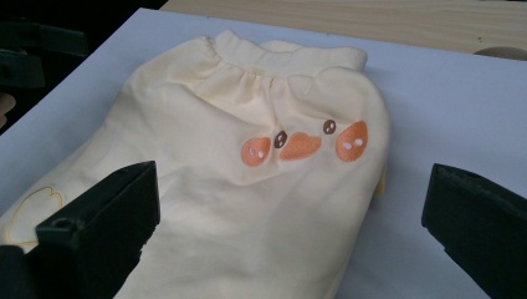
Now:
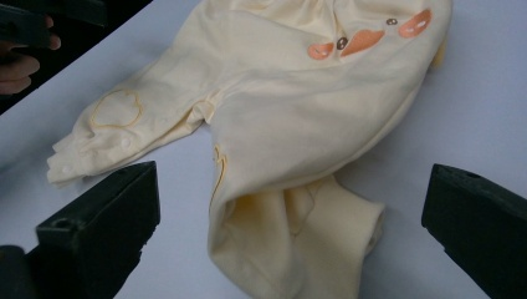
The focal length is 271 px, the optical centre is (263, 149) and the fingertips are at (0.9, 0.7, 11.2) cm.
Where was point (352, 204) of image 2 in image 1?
out of view
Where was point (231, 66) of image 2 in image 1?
[166, 158]
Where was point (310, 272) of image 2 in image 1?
out of view
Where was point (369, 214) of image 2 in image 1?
out of view
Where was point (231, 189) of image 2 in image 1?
out of view
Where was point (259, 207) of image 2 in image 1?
out of view
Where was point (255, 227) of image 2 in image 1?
out of view
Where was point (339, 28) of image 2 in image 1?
[277, 120]
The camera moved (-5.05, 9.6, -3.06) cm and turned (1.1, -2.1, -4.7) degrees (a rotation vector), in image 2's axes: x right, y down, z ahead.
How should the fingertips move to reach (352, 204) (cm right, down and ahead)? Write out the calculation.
Match in image 1: out of view, so can't triangulate
Depth by eye ≈ 15.2 cm
Right of the camera = (x - centre x) * depth / focal length = (352 - 263) * 15.2 / 271 = 5.0 cm
Down from the camera = (y - centre y) * depth / focal length = (204 - 149) * 15.2 / 271 = 3.1 cm
Offset = (right, down, depth) - fingertips = (5.0, 3.1, 15.2) - (0.9, 0.7, 11.2) = (4.1, 2.4, 4.0) cm
Between the fingers? no
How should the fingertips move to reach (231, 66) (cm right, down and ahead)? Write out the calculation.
Match in image 1: (166, 158)
Lens distortion: small
Without the rotation = (166, 158) rotated by (-1.1, 2.1, 4.7) degrees = (176, 156)
Disparity in y = 156 - 66 = 90 px
Pixels from centre = 156 - 149 = 7 px
Depth = (focal length * move down - pixels from centre * move ahead) / disparity = (271 * 9.6 - 7 * (-3.06)) / 90 = (2601.6 - (-21.42)) / 90 = 2623.02 / 90 = 29.1 cm
Right of the camera = (x - centre x) * depth / focal length = (231 - 263) * 29.1 / 271 = -3.4 cm
Down from the camera = (y - centre y) * depth / focal length = (66 - 149) * 29.1 / 271 = -8.9 cm
Offset = (right, down, depth) - fingertips = (-3.4, -8.9, 29.1) - (0.9, 0.7, 11.2) = (-4.3, -9.6, 17.9) cm
Between the fingers? no
